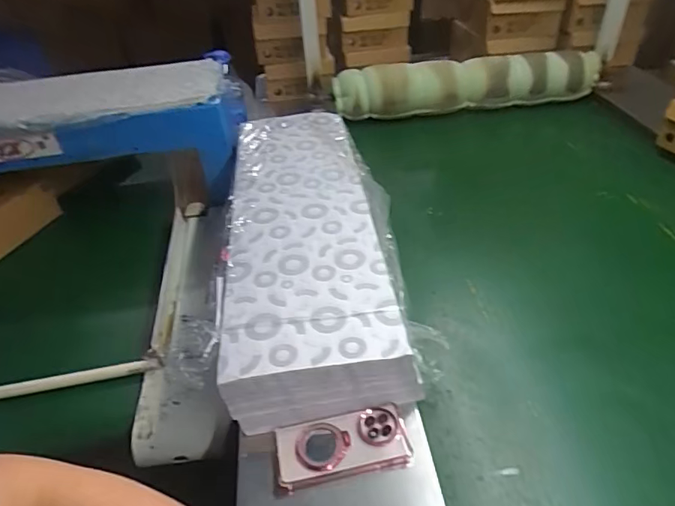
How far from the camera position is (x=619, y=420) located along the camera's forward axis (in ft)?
2.067

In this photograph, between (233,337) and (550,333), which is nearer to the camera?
(233,337)

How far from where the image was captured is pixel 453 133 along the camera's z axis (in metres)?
1.376

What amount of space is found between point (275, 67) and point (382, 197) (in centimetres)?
71.6

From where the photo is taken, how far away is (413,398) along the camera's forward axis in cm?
64.4

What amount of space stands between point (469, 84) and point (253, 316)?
1039mm

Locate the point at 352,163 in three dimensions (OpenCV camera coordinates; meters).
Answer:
(0.030, -0.181, 0.964)

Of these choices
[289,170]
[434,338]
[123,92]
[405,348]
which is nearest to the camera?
[405,348]

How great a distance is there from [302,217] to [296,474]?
1.380ft

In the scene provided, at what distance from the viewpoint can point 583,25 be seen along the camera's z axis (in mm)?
1507

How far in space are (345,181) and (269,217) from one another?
175mm

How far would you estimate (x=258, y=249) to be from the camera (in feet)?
2.558

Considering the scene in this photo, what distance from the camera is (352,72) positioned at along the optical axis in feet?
4.393

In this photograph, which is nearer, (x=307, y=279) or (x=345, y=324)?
(x=345, y=324)

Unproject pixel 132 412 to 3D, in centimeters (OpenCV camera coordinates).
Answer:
(-31.4, 24.5, 74.1)

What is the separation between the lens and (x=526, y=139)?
53.10 inches

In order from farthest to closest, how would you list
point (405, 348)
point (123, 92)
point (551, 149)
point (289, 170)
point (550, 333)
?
point (551, 149)
point (123, 92)
point (289, 170)
point (550, 333)
point (405, 348)

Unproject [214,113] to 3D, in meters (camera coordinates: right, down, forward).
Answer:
(-0.264, -0.301, 1.031)

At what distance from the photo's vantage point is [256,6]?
51.18 inches

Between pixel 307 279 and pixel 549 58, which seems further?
pixel 549 58

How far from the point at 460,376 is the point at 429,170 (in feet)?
2.470

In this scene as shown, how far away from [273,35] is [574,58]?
0.883 m

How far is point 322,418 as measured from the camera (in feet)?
2.042
